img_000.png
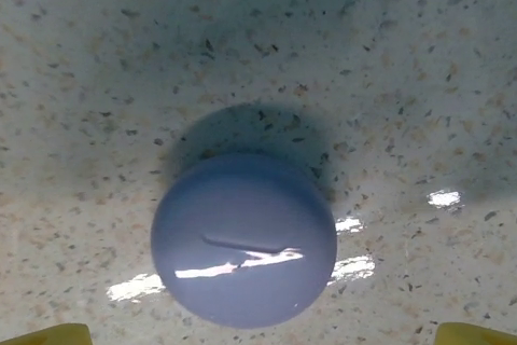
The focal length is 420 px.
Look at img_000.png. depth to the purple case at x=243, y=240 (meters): 0.105
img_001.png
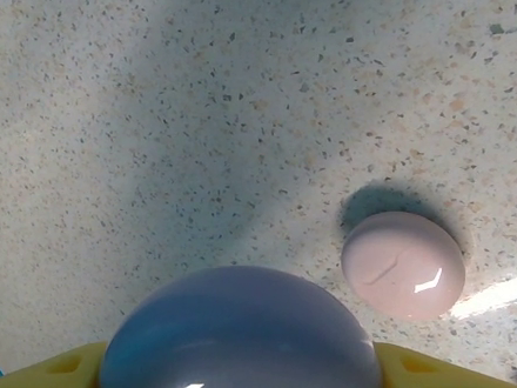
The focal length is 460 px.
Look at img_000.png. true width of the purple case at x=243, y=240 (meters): 0.048
